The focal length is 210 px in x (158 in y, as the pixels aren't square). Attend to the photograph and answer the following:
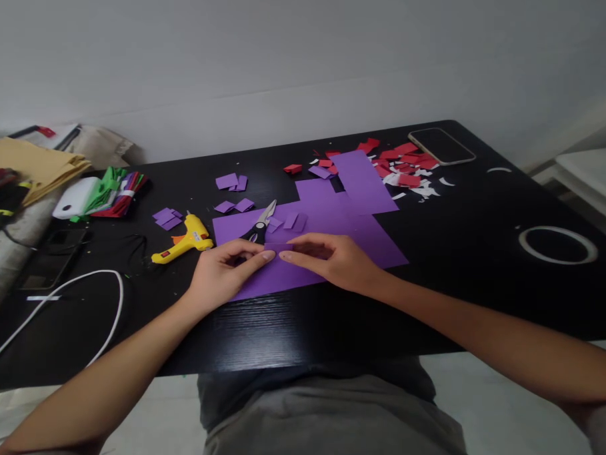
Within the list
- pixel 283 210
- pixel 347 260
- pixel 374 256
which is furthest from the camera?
pixel 283 210

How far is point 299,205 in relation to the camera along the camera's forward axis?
429 mm

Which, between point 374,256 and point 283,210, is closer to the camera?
point 374,256

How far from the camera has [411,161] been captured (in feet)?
1.621

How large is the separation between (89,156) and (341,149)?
0.669 meters

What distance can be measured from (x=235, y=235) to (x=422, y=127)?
557 millimetres

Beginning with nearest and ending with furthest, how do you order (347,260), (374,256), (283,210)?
(347,260) < (374,256) < (283,210)

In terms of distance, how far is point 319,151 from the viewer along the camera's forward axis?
52.8 cm

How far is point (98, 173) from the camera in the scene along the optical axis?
0.545 m

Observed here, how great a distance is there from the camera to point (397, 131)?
0.549 metres

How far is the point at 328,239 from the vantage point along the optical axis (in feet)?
0.924

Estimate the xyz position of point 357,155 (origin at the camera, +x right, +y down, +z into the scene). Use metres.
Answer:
(0.115, -0.208, 0.488)

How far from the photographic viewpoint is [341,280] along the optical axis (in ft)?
0.835

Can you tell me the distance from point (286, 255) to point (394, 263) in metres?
0.186

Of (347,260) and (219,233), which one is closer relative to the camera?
(347,260)

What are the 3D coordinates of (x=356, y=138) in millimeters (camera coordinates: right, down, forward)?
(129, -290, 547)

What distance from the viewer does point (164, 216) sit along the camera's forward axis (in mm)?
395

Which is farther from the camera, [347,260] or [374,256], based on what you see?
[374,256]

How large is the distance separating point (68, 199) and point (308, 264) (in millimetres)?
577

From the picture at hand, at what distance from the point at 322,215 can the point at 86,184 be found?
562mm

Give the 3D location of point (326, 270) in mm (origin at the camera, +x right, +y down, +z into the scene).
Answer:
(26, 66, 252)

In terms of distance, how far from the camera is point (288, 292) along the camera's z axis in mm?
331

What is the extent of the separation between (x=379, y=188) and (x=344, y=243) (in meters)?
0.234
